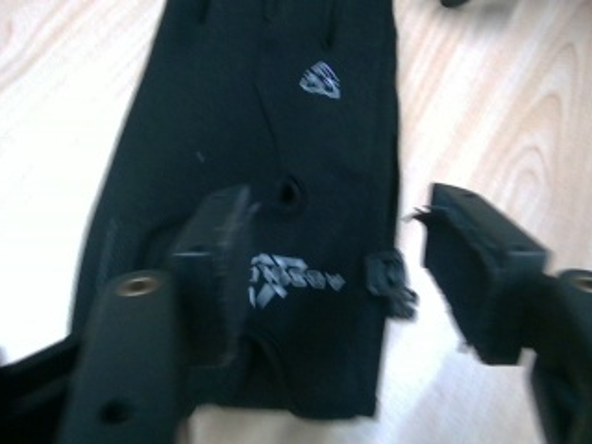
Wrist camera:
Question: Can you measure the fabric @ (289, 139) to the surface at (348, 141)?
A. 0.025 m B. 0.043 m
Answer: A. 0.025 m

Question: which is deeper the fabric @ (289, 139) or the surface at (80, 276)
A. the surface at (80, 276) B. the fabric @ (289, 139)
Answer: B. the fabric @ (289, 139)

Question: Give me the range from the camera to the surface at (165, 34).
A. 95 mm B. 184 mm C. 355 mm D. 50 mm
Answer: B. 184 mm

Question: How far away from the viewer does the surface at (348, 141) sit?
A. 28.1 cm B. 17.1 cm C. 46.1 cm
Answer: B. 17.1 cm

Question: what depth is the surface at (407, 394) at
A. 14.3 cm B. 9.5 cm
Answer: A. 14.3 cm

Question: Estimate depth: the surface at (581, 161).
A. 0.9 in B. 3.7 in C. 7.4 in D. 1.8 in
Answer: C. 7.4 in

